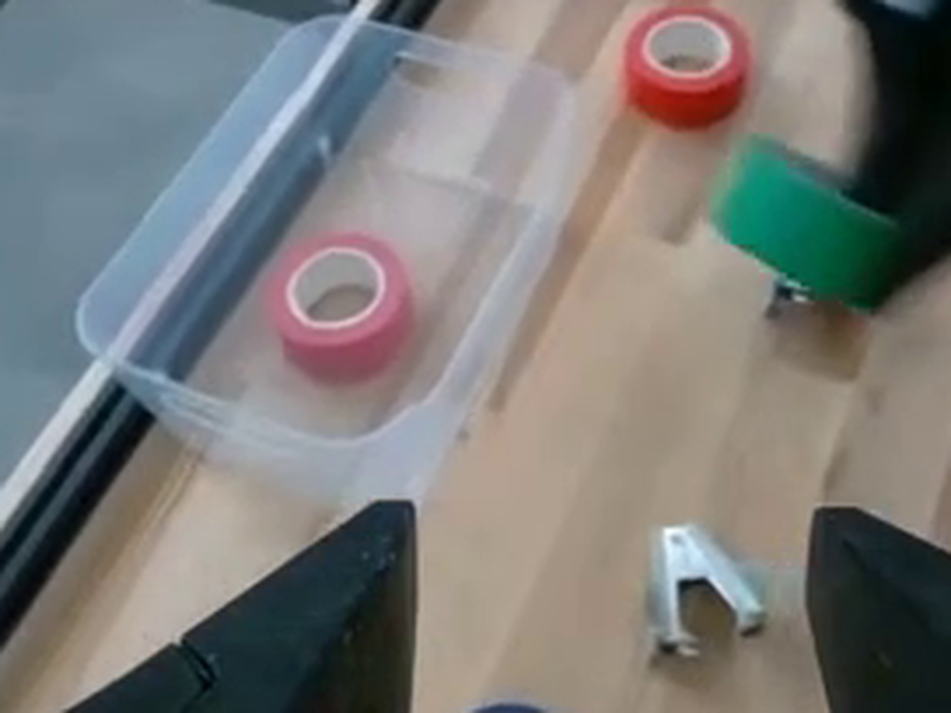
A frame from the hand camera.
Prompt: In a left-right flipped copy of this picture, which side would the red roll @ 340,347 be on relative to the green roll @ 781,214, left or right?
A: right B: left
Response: A

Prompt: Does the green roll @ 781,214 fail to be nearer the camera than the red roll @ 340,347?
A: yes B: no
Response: B

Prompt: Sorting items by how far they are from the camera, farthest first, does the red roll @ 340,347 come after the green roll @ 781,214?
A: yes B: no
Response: B

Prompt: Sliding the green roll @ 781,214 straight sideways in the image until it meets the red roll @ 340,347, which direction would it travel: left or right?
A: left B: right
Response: A

